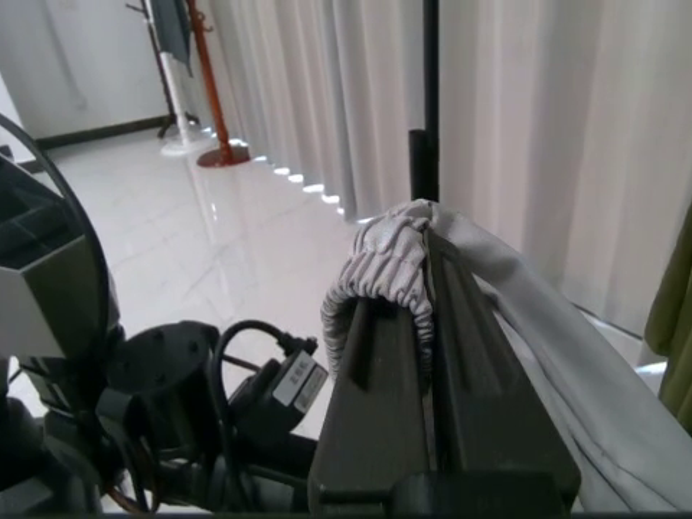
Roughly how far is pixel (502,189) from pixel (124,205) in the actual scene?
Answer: My estimate is 224.0cm.
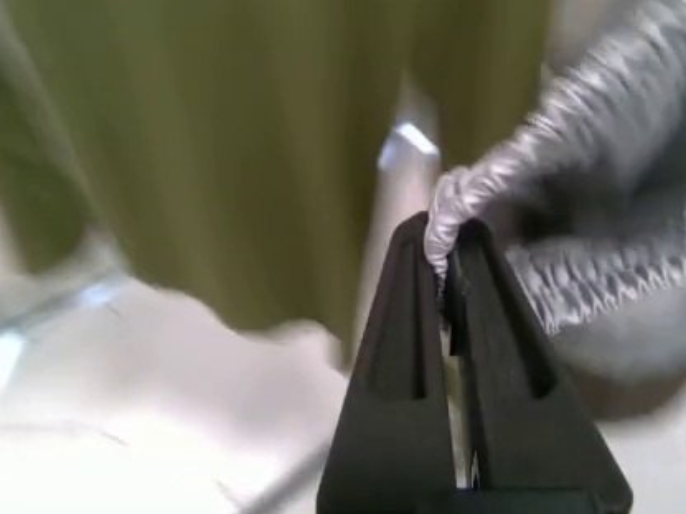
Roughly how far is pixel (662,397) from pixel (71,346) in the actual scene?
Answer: My estimate is 103.6cm.
